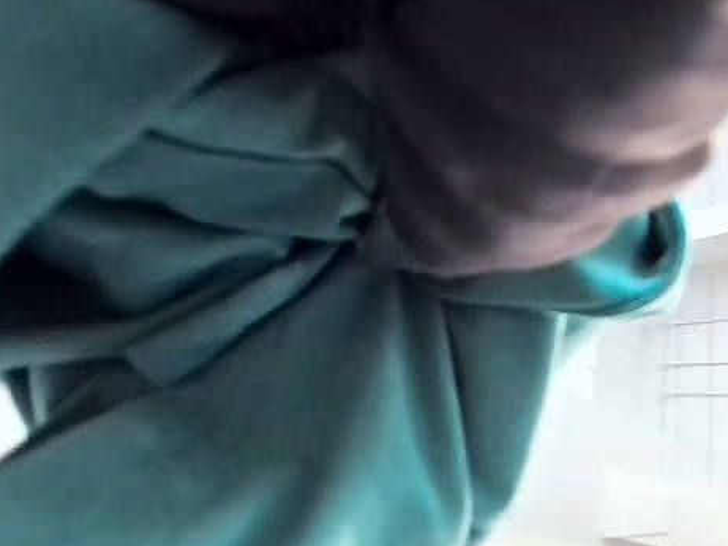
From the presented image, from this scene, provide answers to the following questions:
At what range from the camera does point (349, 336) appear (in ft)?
0.294

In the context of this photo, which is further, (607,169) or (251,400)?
(251,400)

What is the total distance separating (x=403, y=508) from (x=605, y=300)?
5.5 cm

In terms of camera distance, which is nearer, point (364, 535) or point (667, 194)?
point (667, 194)

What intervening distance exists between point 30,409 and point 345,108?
0.089m

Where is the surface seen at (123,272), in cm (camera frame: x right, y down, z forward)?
(-3.7, 0.0, 7.8)

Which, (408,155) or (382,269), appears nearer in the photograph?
(408,155)

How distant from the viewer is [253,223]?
7.9 cm

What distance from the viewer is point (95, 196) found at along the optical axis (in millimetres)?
75

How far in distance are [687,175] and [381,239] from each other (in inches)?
1.88

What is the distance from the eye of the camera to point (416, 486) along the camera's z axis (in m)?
0.093

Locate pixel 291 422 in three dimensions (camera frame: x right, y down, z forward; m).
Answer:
(-0.013, 0.027, 0.087)

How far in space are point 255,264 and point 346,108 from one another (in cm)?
3.1

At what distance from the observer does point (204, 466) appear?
0.084 metres

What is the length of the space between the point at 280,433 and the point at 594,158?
0.222 ft

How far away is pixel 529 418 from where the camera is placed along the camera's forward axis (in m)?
0.099

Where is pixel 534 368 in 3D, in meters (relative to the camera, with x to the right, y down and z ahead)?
(0.035, 0.020, 0.096)

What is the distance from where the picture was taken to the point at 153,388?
0.289 feet

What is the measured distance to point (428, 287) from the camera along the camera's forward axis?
93 mm

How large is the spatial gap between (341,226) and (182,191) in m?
0.025

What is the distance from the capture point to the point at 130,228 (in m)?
0.076
